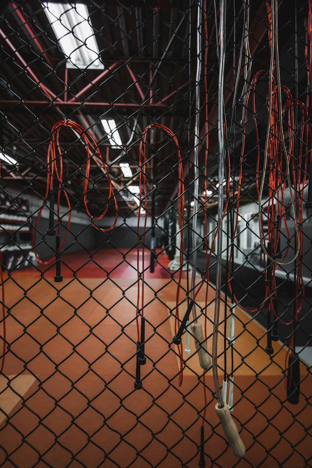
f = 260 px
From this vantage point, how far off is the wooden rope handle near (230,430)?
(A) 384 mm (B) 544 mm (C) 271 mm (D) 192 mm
B
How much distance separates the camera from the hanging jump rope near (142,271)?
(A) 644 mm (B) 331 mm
A
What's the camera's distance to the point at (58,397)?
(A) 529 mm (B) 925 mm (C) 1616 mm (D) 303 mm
B
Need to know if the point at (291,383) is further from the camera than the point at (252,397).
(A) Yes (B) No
B
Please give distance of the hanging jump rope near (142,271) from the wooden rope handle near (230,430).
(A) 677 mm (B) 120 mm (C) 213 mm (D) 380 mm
D
